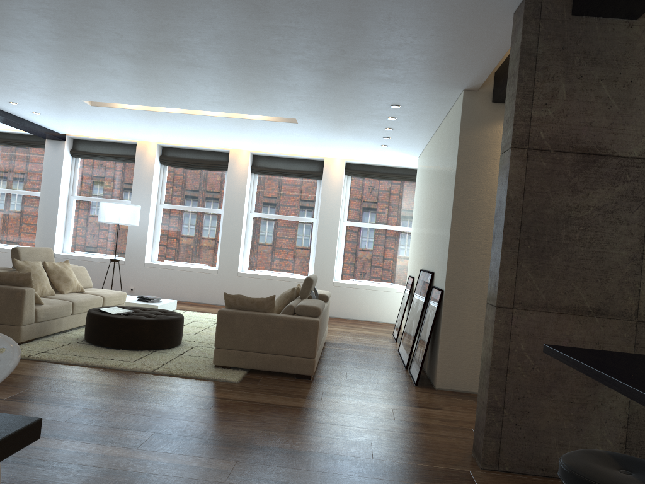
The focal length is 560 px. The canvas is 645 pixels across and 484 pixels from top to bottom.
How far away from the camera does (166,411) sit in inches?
158

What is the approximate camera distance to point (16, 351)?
2.11 metres

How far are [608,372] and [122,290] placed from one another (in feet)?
33.2

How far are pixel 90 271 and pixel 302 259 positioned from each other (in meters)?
4.13

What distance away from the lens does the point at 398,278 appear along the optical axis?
429 inches

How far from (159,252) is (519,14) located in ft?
29.4

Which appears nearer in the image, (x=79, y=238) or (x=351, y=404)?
(x=351, y=404)

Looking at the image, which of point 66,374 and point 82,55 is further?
point 82,55

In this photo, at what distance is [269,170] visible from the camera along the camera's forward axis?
10941 millimetres

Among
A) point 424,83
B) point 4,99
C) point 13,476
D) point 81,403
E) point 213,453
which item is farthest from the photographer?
point 4,99

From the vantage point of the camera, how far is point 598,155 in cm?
349

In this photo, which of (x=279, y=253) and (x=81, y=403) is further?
(x=279, y=253)

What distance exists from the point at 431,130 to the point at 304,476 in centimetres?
541

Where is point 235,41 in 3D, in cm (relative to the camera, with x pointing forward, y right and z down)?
(486, -75, -174)

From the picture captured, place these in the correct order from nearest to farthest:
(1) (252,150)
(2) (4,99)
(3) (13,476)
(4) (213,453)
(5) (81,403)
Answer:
(3) (13,476) → (4) (213,453) → (5) (81,403) → (2) (4,99) → (1) (252,150)

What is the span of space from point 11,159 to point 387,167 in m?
7.64

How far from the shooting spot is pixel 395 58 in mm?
4880

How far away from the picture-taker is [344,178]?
36.0 feet

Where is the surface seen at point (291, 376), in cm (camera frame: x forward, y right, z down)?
(549, -31, 132)

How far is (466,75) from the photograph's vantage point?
16.9ft

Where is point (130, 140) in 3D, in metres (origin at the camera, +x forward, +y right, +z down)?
(10.91, -3.76, -1.97)

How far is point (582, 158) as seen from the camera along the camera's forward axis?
3498 millimetres

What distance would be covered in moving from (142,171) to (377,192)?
4.62m
